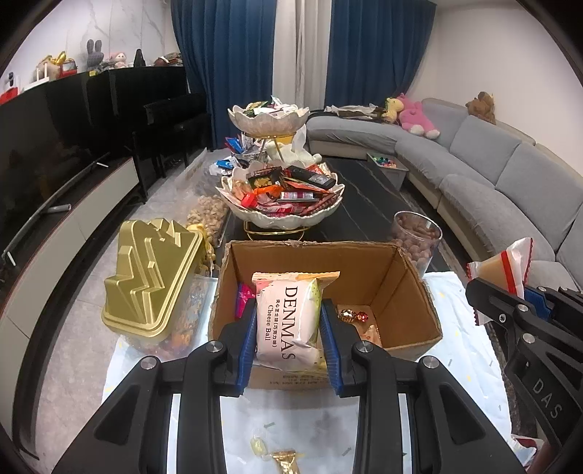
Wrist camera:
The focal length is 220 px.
In this image, the depth of the point at (x=235, y=384) is roughly 6.4 cm.
In this image, the depth of the point at (x=265, y=320) is roughly 9.9 cm.
In this image, the depth of the point at (x=330, y=115) is roughly 176.5 cm.
In this image, the depth of the point at (x=227, y=260) is roughly 26.2 cm.
In this image, the depth of the point at (x=277, y=172) is roughly 52.5 cm.
